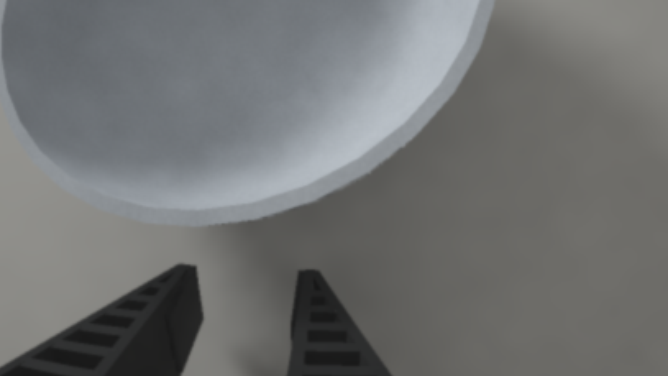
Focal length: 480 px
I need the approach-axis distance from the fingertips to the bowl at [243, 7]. 4.8 centimeters
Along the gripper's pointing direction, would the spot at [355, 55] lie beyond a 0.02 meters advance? yes
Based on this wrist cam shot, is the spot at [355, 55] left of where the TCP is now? no
